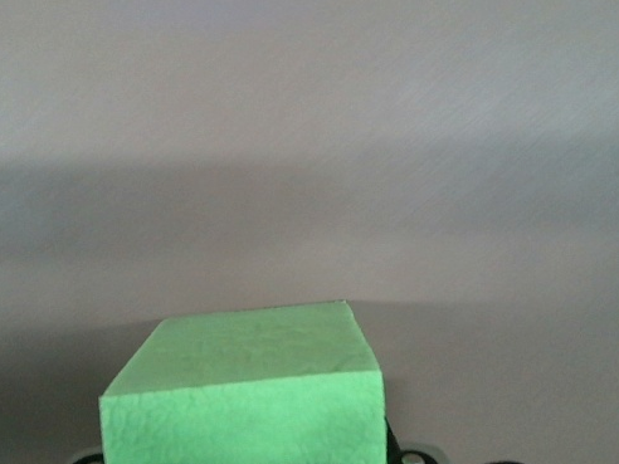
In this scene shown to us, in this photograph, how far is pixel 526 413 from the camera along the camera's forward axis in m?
0.173

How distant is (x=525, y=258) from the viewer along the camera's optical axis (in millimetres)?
164

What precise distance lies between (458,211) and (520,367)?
0.197 ft

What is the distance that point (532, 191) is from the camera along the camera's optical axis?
0.161 metres

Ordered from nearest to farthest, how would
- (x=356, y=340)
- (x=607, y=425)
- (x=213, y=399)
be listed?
1. (x=213, y=399)
2. (x=356, y=340)
3. (x=607, y=425)

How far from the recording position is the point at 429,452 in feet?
0.553

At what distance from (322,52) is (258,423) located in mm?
109

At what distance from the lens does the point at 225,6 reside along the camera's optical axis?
14.8 centimetres

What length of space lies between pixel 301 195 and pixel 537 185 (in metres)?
0.078

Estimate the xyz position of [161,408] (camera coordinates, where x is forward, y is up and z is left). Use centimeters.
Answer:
(9.9, -3.6, 3.0)

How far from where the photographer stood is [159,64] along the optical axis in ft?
0.492

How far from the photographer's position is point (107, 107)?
15.1 centimetres

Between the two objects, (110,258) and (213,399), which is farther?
(110,258)

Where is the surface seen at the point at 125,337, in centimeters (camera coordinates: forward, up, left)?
(16.2, -3.6, 6.2)

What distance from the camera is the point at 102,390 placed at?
163 millimetres

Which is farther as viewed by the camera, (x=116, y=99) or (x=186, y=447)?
(x=116, y=99)

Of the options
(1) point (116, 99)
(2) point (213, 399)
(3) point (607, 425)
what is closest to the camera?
(2) point (213, 399)

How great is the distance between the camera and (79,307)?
16.0 centimetres

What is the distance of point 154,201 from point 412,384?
0.107 metres

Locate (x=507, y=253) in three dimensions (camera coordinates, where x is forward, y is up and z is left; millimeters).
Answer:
(163, -7, -66)

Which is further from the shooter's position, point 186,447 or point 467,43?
point 467,43

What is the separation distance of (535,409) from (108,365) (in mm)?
149

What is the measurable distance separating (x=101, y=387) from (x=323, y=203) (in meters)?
0.098
